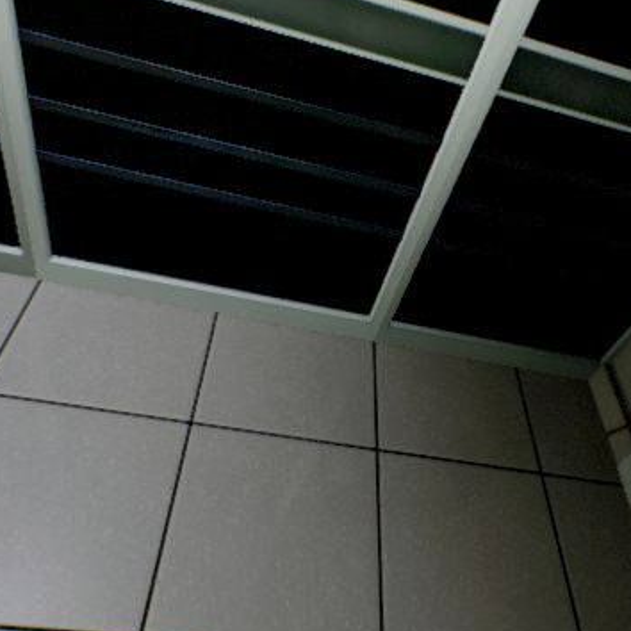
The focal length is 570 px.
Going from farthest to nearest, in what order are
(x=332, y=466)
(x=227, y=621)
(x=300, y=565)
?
(x=332, y=466) > (x=300, y=565) > (x=227, y=621)

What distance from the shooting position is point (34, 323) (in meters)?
1.61

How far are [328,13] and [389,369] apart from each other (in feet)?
3.29

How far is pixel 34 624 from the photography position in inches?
44.5

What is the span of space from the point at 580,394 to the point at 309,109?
4.25 ft

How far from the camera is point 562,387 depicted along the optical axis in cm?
187

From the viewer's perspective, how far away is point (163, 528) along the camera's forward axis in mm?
1300

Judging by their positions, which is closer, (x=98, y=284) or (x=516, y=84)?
(x=516, y=84)

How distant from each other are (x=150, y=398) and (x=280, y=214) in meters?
0.59

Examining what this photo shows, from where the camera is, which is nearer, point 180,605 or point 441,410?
point 180,605

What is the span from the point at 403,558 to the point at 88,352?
3.22 feet

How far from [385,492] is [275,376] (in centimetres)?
45

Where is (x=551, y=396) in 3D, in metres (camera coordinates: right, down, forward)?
(0.79, 0.27, 1.83)

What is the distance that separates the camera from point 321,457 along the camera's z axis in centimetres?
150

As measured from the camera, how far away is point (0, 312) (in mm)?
1609

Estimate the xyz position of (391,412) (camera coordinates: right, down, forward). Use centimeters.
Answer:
(23, 29, 165)

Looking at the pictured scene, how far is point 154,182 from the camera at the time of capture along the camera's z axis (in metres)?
1.47

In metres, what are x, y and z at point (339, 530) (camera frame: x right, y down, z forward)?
(0.06, 0.52, 1.37)

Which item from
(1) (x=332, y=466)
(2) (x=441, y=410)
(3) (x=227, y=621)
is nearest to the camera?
(3) (x=227, y=621)

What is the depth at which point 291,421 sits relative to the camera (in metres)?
1.56

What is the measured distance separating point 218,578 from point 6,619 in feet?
1.30

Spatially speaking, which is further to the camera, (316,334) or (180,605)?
(316,334)

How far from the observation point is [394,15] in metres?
1.15
